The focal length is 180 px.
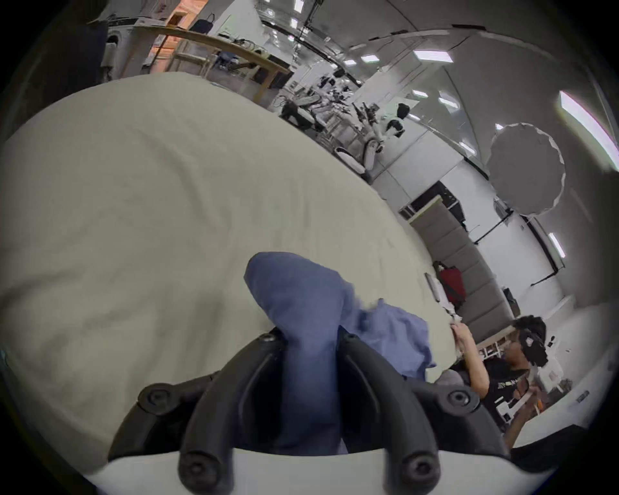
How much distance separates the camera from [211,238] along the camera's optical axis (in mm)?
193

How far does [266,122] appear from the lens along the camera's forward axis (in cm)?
62.3

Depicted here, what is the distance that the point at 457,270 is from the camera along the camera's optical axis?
36.60 inches

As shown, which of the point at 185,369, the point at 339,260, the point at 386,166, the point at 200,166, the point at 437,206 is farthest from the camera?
the point at 386,166

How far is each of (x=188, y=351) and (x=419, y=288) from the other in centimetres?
71.8

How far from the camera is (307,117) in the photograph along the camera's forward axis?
296.6 cm

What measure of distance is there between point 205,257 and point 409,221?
165.1 centimetres

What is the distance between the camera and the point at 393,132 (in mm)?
2012

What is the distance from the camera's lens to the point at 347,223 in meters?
0.473

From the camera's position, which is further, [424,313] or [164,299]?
[424,313]

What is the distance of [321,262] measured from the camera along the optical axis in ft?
0.989

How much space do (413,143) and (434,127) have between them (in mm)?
6880

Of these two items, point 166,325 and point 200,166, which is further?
point 200,166

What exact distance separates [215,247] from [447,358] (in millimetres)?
778

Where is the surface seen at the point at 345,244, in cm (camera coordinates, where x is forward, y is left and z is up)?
(39.5, -7.7, 0.9)

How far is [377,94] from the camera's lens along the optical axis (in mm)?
4034

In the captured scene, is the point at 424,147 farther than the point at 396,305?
Yes

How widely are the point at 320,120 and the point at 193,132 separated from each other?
15.693 feet

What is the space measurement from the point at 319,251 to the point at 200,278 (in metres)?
0.203

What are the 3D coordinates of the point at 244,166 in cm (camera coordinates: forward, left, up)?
(32.3, 12.8, 16.0)

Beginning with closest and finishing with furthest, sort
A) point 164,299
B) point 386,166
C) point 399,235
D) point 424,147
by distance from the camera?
1. point 164,299
2. point 399,235
3. point 424,147
4. point 386,166

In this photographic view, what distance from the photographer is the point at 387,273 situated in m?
0.465

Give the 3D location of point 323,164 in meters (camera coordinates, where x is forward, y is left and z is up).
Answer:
(0.708, -0.056, 0.347)
